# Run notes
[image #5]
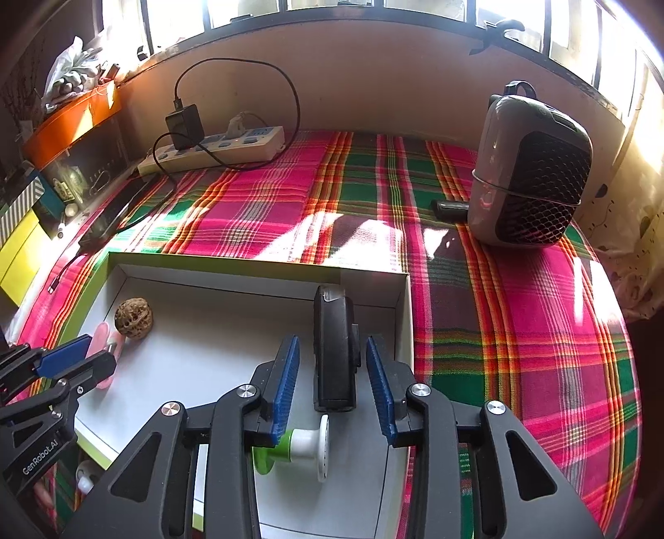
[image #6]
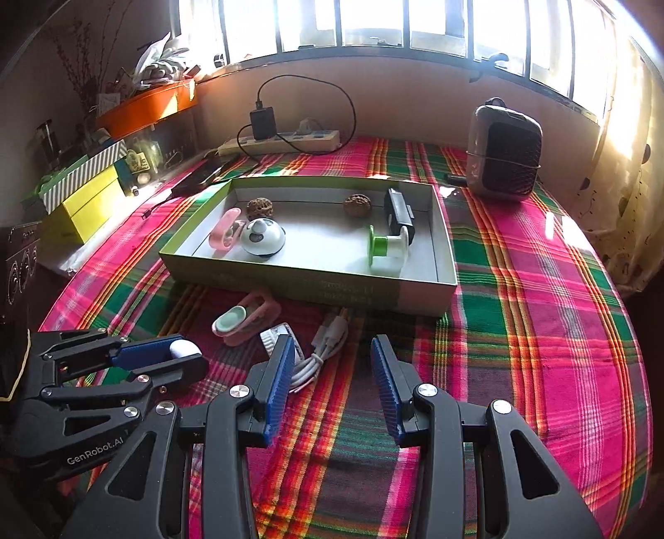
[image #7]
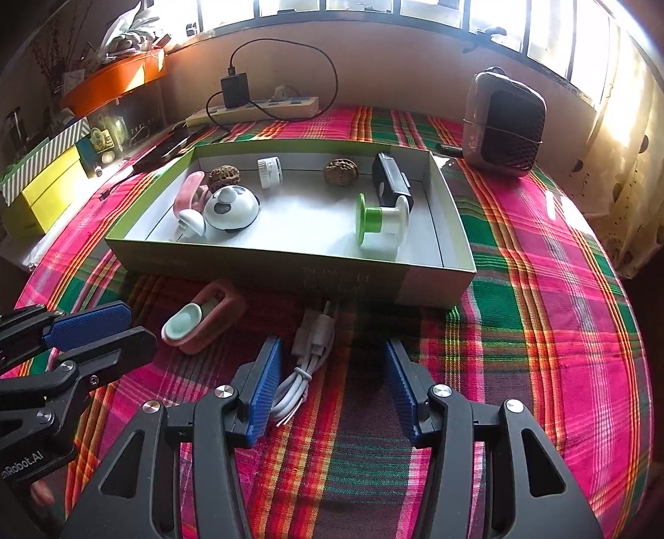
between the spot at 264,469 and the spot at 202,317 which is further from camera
The spot at 202,317 is further away.

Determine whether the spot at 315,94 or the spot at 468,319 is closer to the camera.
The spot at 468,319 is closer to the camera.

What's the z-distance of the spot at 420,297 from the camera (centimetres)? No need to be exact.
Estimated at 13 centimetres.

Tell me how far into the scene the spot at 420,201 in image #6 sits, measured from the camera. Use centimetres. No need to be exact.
26 centimetres.

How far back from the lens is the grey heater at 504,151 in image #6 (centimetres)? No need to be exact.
Approximately 24 centimetres.

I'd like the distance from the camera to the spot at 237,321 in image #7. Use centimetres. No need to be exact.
The camera is 14 centimetres from the spot at 237,321 in image #7.

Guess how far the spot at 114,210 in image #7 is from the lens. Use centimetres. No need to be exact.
22 centimetres, roughly.

